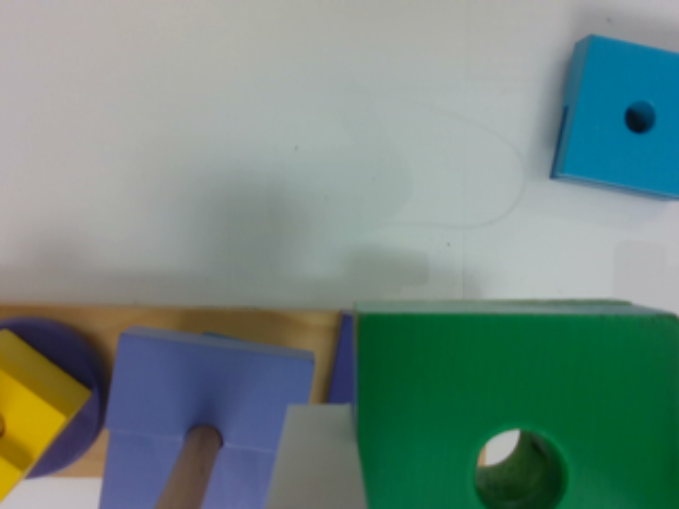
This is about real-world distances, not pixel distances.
distance from pixel [228, 187] to pixel [616, 452] is roughly 10 inches
distance from pixel [107, 88] to pixel [641, 98] is roughly 11 inches
distance from pixel [132, 181] to pixel [272, 334] is roughly 4 inches
